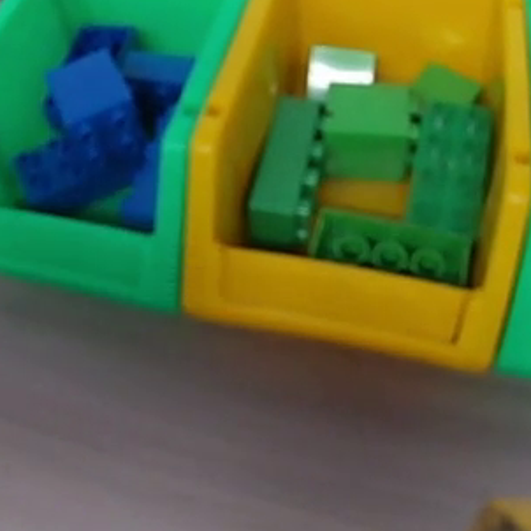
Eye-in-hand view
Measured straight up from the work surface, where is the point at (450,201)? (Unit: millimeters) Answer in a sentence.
It's 27 mm up.
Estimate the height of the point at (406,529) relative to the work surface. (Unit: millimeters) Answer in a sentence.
Its height is 0 mm.
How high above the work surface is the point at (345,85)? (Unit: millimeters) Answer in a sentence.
It's 35 mm up.
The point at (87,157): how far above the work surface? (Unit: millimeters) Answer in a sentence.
Its height is 24 mm.
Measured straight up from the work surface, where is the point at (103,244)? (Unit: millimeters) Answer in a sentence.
Its height is 43 mm.
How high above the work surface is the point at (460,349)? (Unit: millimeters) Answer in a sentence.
Its height is 35 mm.
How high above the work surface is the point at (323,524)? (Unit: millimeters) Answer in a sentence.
It's 0 mm up.
